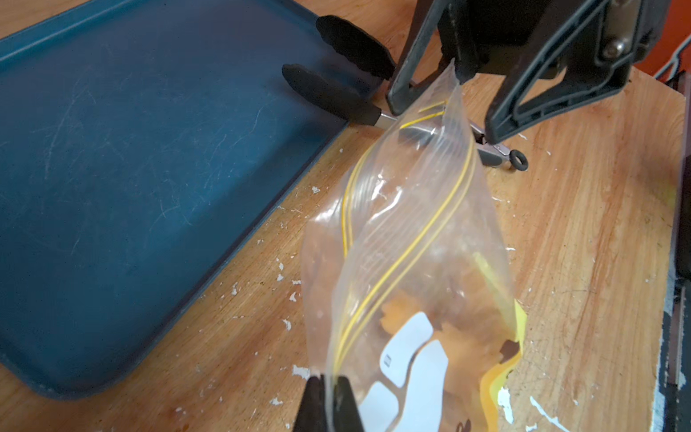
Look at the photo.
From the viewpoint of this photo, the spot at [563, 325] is 25 cm away.
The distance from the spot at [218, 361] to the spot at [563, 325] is 27 cm.
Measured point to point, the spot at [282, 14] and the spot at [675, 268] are 49 cm apart.
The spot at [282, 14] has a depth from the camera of 35 cm.
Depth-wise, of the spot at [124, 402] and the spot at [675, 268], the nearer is the spot at [124, 402].
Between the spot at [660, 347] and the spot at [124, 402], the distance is 41 cm.
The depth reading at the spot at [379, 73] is 33 cm.
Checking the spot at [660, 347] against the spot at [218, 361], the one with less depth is the spot at [218, 361].
